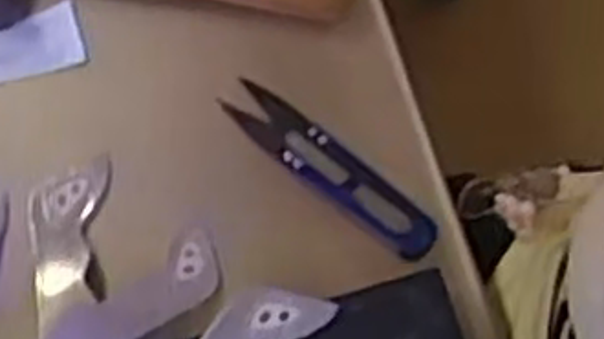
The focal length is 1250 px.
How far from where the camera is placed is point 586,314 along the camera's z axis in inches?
12.87

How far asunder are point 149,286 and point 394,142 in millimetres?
120

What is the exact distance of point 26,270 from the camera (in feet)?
1.57

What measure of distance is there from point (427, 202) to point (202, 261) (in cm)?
9.5

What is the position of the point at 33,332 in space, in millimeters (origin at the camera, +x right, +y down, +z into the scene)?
(-101, 61, 465)

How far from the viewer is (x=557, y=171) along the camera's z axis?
0.55m

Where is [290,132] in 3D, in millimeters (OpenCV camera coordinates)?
(-5, -15, 512)

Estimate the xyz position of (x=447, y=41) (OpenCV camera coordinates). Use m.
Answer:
(0.138, -0.121, 1.208)

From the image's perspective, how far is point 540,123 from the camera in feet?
4.05

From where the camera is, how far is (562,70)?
1208mm

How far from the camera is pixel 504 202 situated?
1.809 feet

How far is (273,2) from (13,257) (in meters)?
0.15

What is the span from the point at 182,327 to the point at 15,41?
0.461 feet

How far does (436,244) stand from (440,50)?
2.389ft

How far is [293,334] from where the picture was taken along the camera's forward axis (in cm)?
45.7

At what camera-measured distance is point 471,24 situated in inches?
47.18

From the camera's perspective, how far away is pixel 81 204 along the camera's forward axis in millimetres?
489
